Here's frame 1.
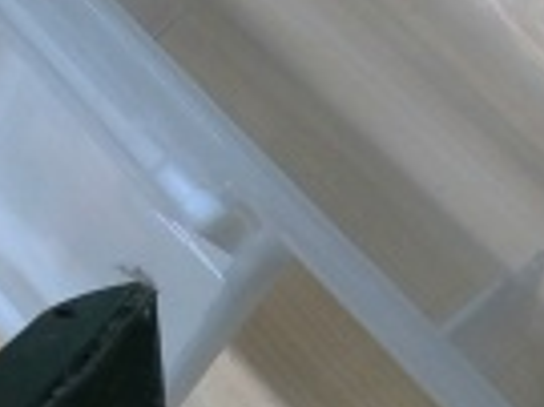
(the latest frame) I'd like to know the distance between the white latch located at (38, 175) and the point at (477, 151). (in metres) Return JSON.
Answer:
{"value_m": 0.103}
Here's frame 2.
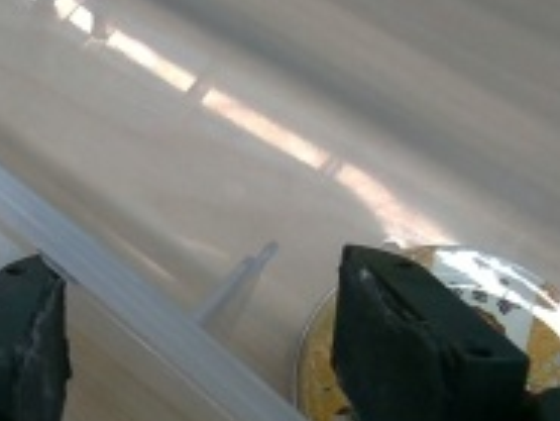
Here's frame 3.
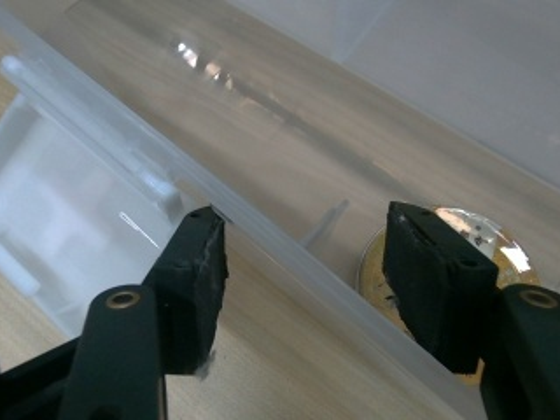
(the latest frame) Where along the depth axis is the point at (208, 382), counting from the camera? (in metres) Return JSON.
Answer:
{"value_m": 0.163}
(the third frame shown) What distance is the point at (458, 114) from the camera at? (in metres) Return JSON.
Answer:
{"value_m": 0.204}
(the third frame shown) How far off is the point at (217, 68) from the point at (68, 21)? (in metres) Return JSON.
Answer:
{"value_m": 0.099}
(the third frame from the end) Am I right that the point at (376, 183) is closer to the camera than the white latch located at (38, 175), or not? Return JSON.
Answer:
{"value": false}
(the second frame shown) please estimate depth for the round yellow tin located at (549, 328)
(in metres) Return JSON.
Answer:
{"value_m": 0.153}
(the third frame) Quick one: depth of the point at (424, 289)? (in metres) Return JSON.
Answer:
{"value_m": 0.077}
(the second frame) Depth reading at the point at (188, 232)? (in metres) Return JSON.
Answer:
{"value_m": 0.187}
